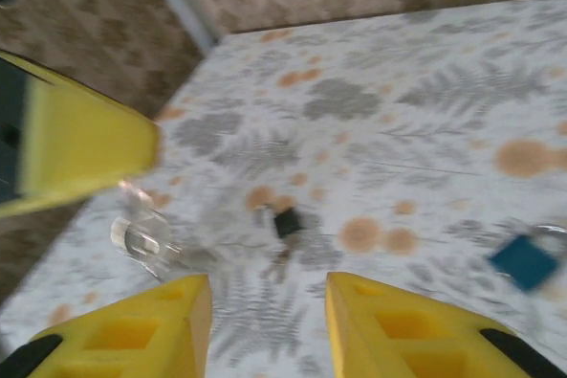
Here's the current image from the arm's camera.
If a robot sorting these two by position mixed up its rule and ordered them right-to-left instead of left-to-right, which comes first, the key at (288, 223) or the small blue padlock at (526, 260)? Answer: the small blue padlock
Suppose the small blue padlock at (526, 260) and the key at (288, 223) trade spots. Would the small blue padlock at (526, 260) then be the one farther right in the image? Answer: no
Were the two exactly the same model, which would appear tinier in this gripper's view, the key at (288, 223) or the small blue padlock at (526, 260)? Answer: the key
